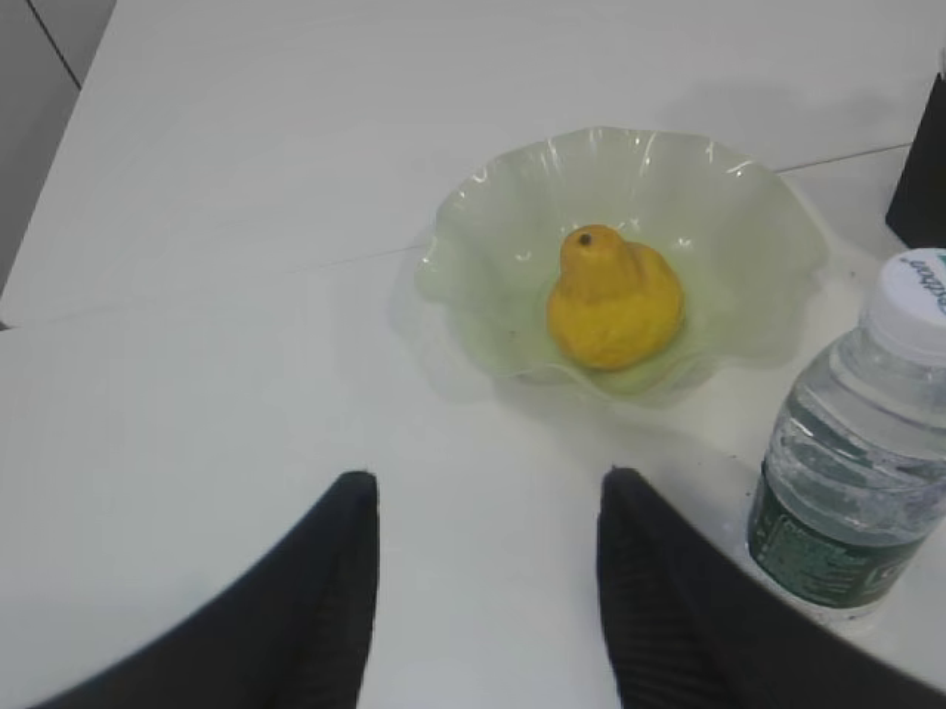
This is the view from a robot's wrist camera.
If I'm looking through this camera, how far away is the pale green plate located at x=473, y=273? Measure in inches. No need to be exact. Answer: 18 in
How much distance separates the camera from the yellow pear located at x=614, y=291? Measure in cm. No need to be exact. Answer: 37 cm
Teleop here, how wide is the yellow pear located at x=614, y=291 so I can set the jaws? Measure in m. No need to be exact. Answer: 0.07 m
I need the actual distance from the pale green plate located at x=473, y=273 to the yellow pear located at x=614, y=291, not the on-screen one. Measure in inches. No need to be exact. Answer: 4 in
